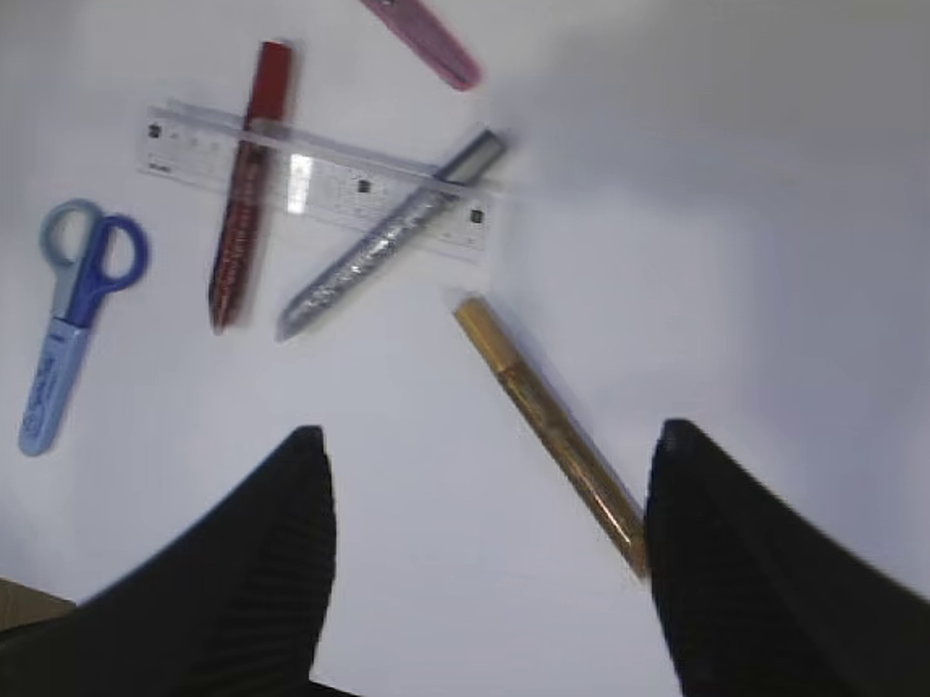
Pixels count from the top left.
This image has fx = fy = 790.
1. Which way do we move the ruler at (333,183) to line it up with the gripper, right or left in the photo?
right
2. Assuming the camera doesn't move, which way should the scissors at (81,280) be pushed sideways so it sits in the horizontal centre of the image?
right
